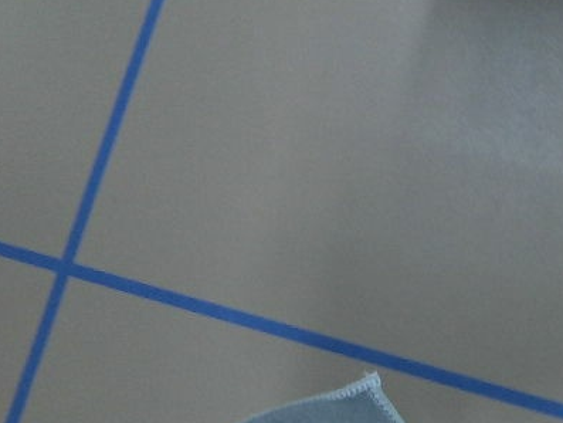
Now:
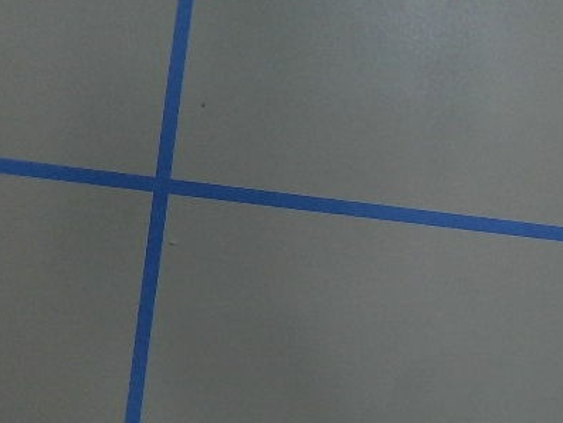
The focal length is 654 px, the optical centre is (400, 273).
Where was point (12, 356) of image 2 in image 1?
out of view
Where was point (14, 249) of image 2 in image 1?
out of view
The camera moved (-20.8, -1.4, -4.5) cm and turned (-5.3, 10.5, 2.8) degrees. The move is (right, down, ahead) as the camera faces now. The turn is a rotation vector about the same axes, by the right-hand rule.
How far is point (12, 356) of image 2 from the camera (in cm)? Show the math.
Same point in image 1: out of view, so can't triangulate
Depth ≈ 43.3 cm
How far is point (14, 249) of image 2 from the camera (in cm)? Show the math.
Same point in image 1: out of view, so can't triangulate
Depth ≈ 43.3 cm
